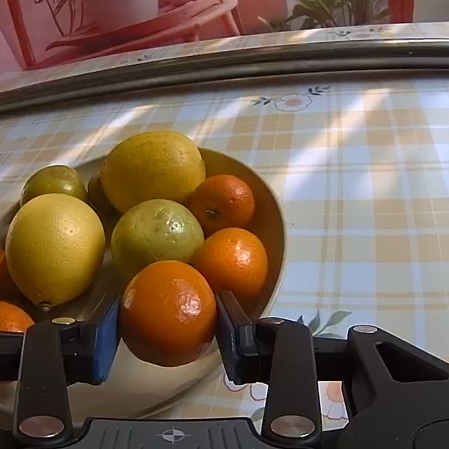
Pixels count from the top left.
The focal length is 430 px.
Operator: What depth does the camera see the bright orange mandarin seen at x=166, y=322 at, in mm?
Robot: 120 millimeters
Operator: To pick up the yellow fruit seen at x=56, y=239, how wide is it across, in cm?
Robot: 5.7 centimeters
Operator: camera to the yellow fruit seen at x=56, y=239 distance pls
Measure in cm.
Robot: 20.9 centimeters
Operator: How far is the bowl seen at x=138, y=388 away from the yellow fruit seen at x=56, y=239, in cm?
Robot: 8.4 centimeters
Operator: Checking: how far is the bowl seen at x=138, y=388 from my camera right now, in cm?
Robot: 17.9 centimeters
